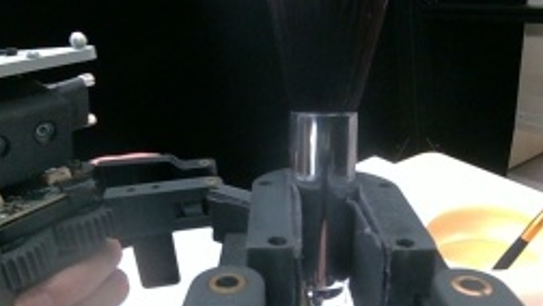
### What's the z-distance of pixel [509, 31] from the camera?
1.26 m.

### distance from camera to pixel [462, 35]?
1.41 m.

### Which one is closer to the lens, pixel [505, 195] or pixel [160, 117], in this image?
Pixel [505, 195].

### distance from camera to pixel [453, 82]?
1.49 m.

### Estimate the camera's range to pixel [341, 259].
0.09 m.

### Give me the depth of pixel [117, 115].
1.23 m.

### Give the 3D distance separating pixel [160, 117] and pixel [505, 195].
0.95 m.

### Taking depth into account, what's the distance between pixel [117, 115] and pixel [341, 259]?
1.22 m.

